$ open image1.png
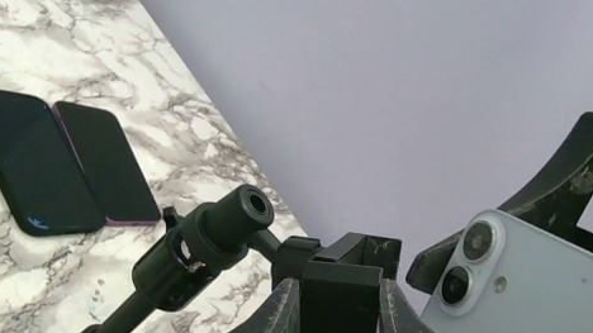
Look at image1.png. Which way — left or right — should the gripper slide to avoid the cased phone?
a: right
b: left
b
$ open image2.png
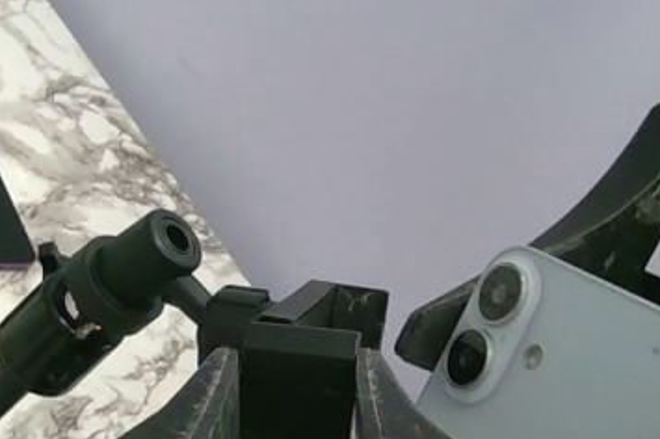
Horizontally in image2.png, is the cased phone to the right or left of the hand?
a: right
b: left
a
